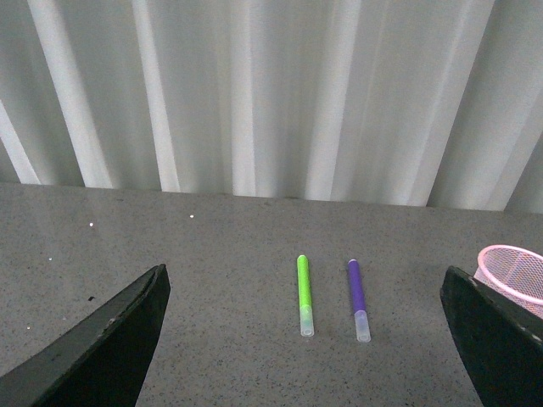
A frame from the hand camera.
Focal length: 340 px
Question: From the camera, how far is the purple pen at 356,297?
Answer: Somewhere near 0.448 meters.

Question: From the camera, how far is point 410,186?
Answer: Somewhere near 0.649 meters.

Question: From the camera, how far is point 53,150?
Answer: Somewhere near 0.671 meters.

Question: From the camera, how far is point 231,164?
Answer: Somewhere near 0.672 meters.

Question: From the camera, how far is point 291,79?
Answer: Somewhere near 0.584 meters.

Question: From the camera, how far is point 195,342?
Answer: Somewhere near 0.385 meters.

